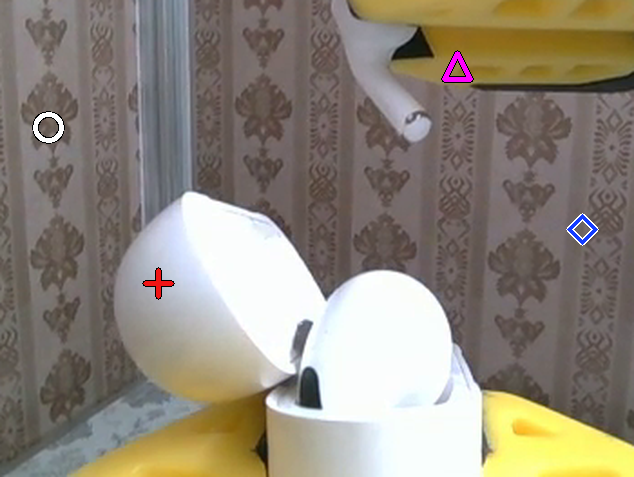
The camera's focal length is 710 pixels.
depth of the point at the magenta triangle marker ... 0.141 metres.
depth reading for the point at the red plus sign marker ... 0.066 metres.
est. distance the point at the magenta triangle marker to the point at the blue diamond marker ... 0.540 metres.
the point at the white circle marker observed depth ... 0.662 metres.
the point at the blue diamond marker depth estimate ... 0.635 metres.
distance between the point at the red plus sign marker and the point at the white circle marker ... 0.650 metres.
